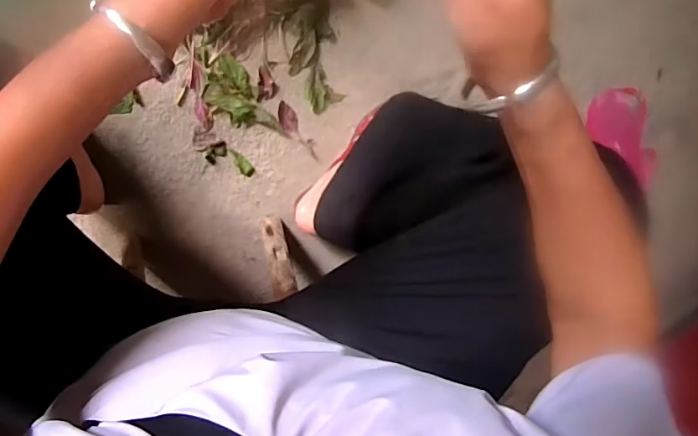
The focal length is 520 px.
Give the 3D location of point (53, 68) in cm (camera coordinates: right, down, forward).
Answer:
(-13.5, -6.5, 20.0)

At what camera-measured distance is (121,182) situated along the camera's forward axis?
62.8cm

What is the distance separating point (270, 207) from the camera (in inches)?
27.76

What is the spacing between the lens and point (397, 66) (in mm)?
705

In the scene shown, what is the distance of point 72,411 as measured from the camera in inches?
11.04

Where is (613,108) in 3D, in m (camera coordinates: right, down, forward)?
(0.480, -0.188, 0.827)

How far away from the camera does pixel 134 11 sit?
0.21 m

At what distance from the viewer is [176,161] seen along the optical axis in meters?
0.64

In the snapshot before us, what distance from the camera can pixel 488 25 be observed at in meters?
0.23

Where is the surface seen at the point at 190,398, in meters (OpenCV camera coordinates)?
(-0.080, 0.093, 0.244)

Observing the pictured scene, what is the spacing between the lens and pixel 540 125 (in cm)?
25.7

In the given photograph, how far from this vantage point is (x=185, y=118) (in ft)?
2.04
